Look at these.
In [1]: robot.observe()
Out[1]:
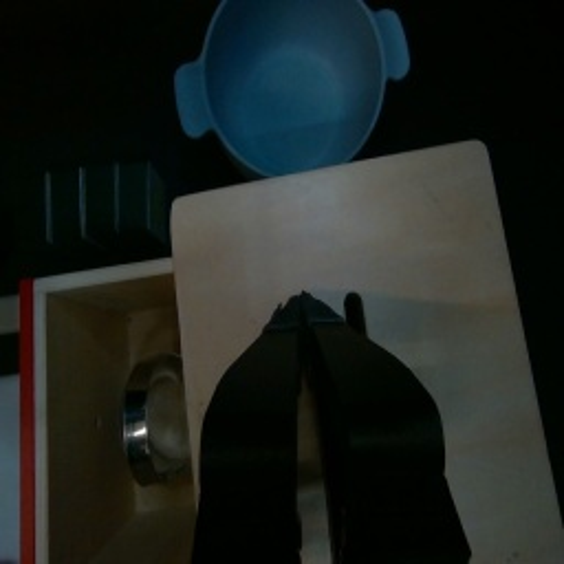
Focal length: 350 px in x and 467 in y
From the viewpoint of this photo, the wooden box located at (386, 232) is 12.3 centimeters away.
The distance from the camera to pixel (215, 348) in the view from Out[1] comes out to 11.9 centimeters.
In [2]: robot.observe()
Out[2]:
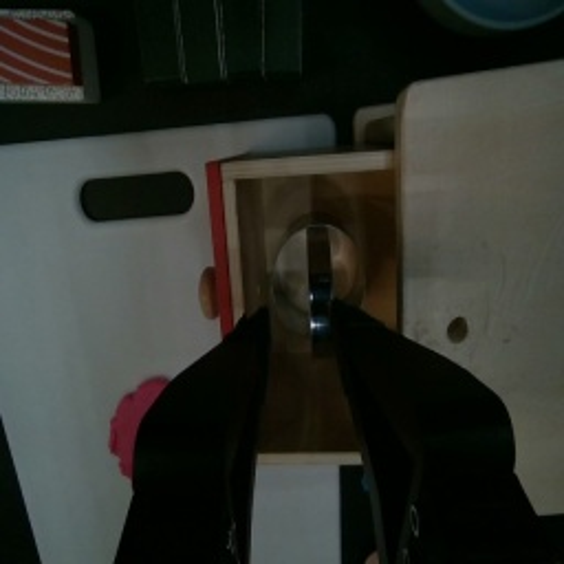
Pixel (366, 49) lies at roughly 21.9 centimeters from the camera.
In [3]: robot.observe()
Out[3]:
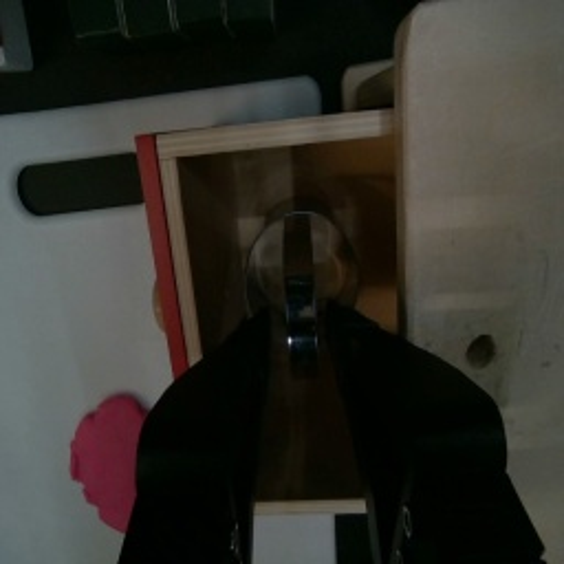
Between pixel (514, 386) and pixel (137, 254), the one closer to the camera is pixel (514, 386).
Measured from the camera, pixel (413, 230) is 9.3 centimeters away.
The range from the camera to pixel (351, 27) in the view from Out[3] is 18.1 centimeters.
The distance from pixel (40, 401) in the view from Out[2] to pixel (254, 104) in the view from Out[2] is 24.5 centimeters.
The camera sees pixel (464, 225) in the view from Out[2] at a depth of 12.9 centimeters.
